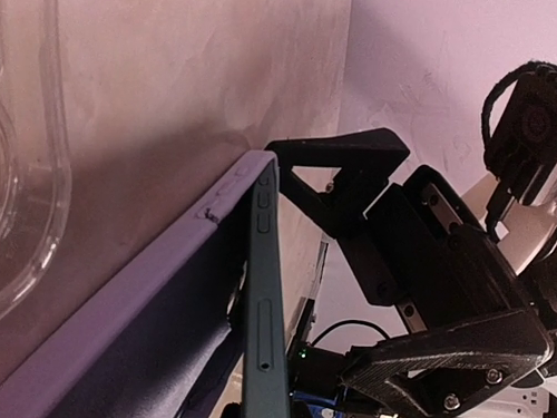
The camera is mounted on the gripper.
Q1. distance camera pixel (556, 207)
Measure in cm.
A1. 14.7 cm

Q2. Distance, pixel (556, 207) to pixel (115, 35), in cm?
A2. 17.8 cm

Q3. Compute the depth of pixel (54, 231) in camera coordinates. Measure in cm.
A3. 6.2 cm

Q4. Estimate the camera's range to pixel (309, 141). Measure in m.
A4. 0.172 m

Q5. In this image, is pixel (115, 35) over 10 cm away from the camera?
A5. no

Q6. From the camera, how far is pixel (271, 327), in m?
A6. 0.073 m

